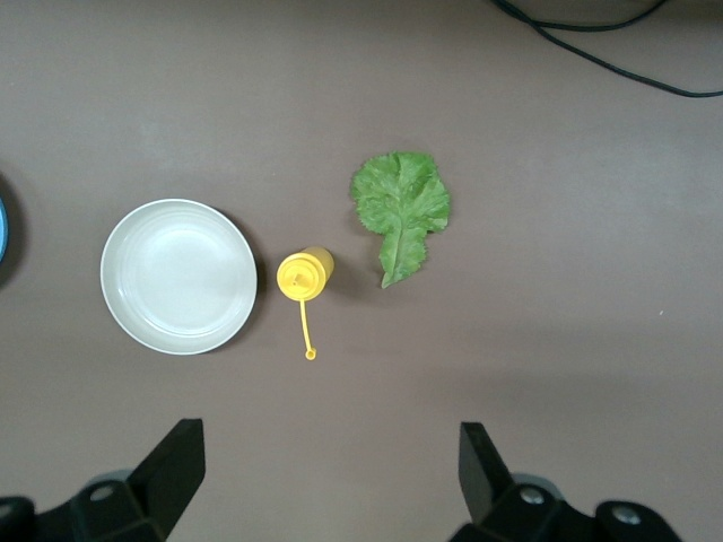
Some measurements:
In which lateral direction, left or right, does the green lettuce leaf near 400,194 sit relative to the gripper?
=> right
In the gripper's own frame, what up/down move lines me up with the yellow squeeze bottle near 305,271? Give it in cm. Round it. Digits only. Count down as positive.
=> -3
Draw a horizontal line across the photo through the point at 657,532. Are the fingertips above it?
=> yes
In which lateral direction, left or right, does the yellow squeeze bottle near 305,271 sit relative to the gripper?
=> left
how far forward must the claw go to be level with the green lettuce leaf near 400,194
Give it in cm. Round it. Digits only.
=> 39
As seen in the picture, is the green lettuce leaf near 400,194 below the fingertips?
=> no
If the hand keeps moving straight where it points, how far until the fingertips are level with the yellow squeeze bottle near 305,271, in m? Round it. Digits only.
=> 0.25
